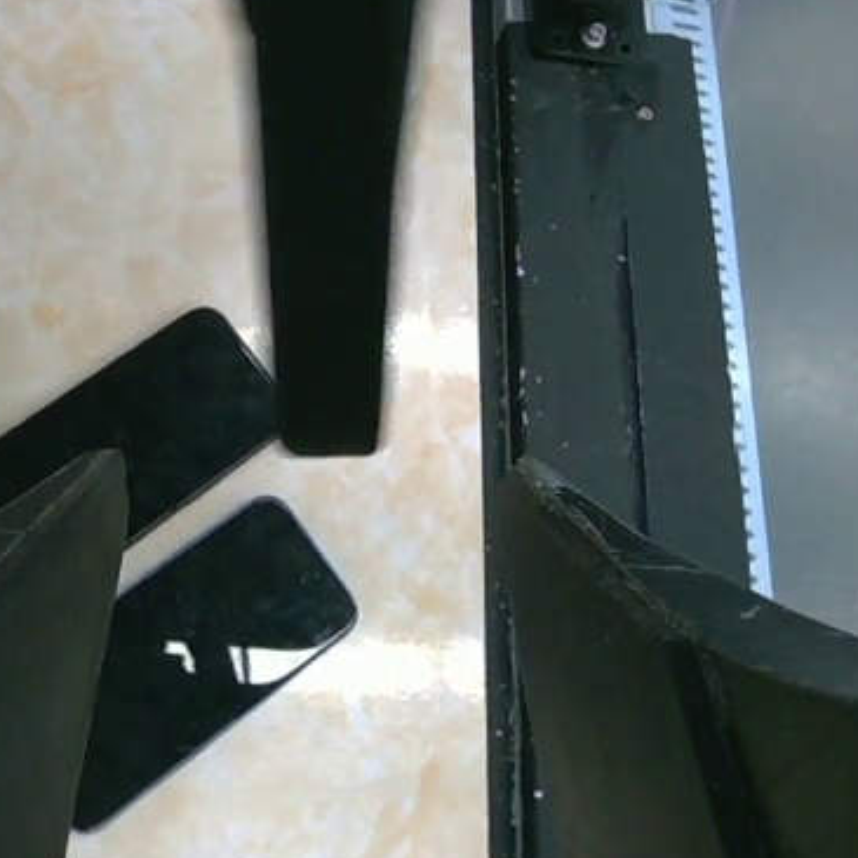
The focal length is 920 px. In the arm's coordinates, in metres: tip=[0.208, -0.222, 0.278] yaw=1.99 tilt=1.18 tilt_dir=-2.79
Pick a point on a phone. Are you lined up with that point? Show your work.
Phone: pixel (182, 400)
Where the gripper would land if lowered vertically: (306, 483)
Offset right in the picture ≈ -0.016 m
Offset up in the picture ≈ 0.083 m
Picture right, in the arm's axes = (cos(yaw), sin(yaw)) = (cos(1.99), sin(1.99)) = (-0.407, 0.913)
Picture up, in the arm's axes = (-sin(yaw), cos(yaw)) = (-0.913, -0.407)
Move = offset right × picture right + offset up × picture up = -0.016 × (-0.407, 0.913) + 0.083 × (-0.913, -0.407) = (-0.069, -0.048) m
New position = tip + move = (0.208, -0.222) + (-0.069, -0.048) = (0.139, -0.270) m
Length of the move = √((-0.069)² + (-0.048)²) = 0.084 m
Lined up (within 0.02 m)? 0.084 ≥ 0.02, so no
